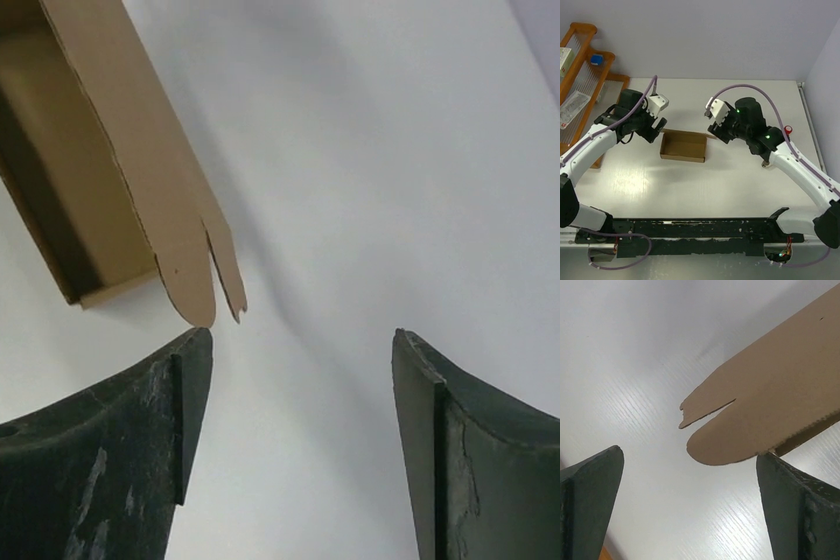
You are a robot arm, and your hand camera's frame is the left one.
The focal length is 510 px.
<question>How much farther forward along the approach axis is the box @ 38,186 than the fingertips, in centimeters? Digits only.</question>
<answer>16.4</answer>
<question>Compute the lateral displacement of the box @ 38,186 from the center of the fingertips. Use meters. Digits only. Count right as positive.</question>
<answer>-0.172</answer>
